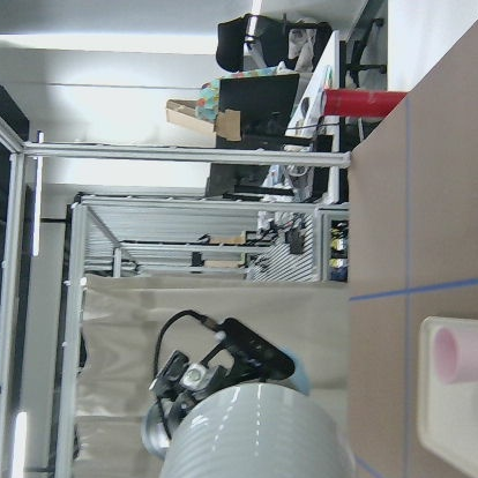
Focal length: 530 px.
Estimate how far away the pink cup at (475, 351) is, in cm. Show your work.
Actual size: about 6.5 cm
Edge pixels: (475, 329), (475, 380)
Size in pixels = 380 - 329 = 51 px
Distance = focal length * actual size / size in pixels = 530 * 6.5 / 51 = 67.5 cm
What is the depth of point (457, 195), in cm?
87.1
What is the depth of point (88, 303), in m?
2.021
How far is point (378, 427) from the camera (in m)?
1.209
